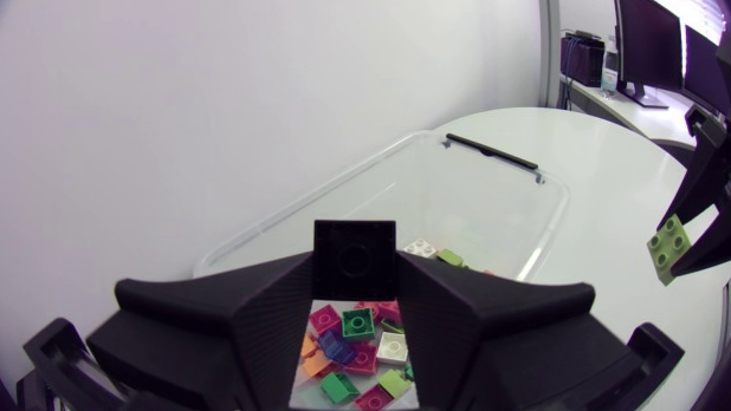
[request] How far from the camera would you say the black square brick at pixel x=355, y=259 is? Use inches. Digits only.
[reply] 4.1
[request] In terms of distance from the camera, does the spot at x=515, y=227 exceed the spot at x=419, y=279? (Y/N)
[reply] Y.
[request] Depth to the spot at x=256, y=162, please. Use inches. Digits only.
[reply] 16.9
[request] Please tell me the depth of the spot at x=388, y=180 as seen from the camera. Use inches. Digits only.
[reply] 11.3
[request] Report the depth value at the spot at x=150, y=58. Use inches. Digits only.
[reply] 9.6
